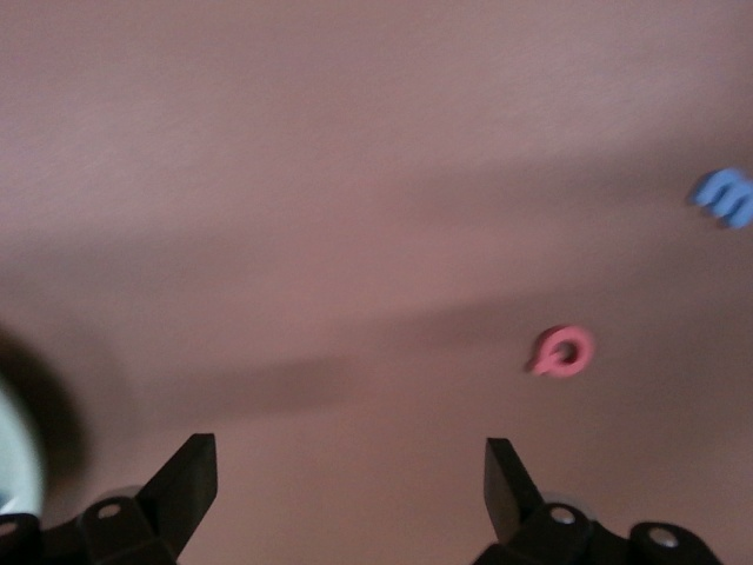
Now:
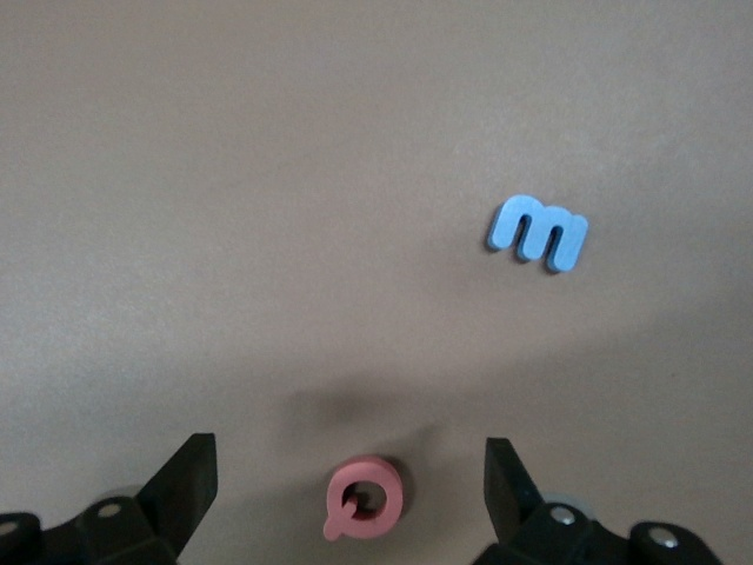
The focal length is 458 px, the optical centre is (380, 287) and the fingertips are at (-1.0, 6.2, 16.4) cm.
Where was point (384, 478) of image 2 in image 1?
[585, 338]
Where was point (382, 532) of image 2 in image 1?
[577, 371]
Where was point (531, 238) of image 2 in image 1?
[723, 200]
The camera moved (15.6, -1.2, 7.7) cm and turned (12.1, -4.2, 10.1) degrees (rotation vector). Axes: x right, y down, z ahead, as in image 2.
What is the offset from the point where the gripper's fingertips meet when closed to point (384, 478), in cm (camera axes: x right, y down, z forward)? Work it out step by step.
Same point in image 1: (585, 338)
Lens distortion: small
Without the rotation = (585, 338) rotated by (-12.1, 4.2, -10.1) degrees = (651, 400)
Parallax in x = 651 - 384 = 267 px
Pixels from centre = 651 - 380 = 271 px
Depth = (focal length * move right - pixels from centre * move ahead) / parallax = (458 * 15.6 - 271 * 7.7) / 267 = (7144.8 - 2086.7) / 267 = 5058.1 / 267 = 18.9 cm
Right of the camera = (x - centre x) * depth / focal length = (384 - 380) * 18.9 / 458 = 0.2 cm
Down from the camera = (y - centre y) * depth / focal length = (478 - 287) * 18.9 / 458 = 7.9 cm
Offset = (right, down, depth) - fingertips = (0.2, 7.9, 18.9) - (-1.0, 6.2, 16.4) = (1.2, 1.7, 2.5) cm
Between the fingers? no
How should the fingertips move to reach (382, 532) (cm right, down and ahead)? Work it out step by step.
Same point in image 1: (577, 371)
Lens distortion: small
Without the rotation = (577, 371) rotated by (-12.1, 4.2, -10.1) degrees = (653, 438)
Parallax in x = 653 - 382 = 271 px
Pixels from centre = 653 - 380 = 273 px
Depth = (focal length * move right - pixels from centre * move ahead) / parallax = (458 * 15.6 - 273 * 7.7) / 271 = (7144.8 - 2102.1) / 271 = 5042.7 / 271 = 18.6 cm
Right of the camera: about 0.1 cm
Down from the camera: about 10.1 cm
Offset = (right, down, depth) - fingertips = (0.1, 10.1, 18.6) - (-1.0, 6.2, 16.4) = (1.1, 3.9, 2.2) cm
Between the fingers? no
